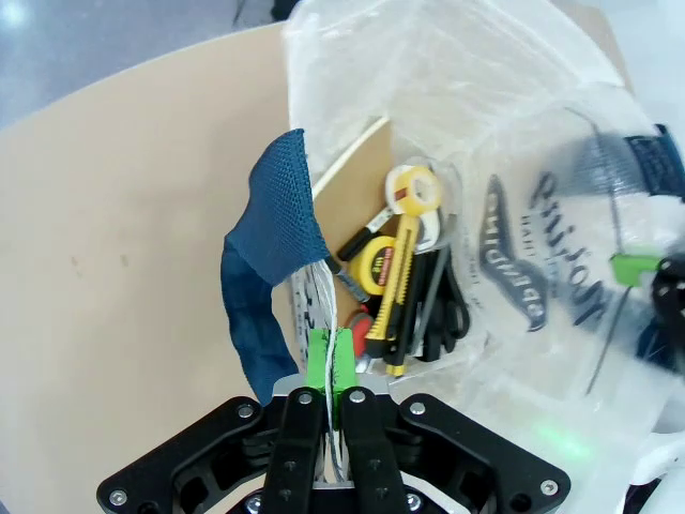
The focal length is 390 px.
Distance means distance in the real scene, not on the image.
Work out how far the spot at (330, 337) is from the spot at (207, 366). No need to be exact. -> 286 mm
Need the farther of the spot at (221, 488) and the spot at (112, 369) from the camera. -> the spot at (112, 369)
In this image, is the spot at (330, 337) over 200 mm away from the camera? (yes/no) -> no
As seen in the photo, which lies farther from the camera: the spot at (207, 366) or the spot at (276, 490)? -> the spot at (207, 366)
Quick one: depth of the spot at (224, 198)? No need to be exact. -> 368 mm
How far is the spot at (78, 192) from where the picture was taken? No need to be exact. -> 328 mm
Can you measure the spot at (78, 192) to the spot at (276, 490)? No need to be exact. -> 381 mm
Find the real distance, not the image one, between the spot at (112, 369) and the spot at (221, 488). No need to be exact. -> 337 mm
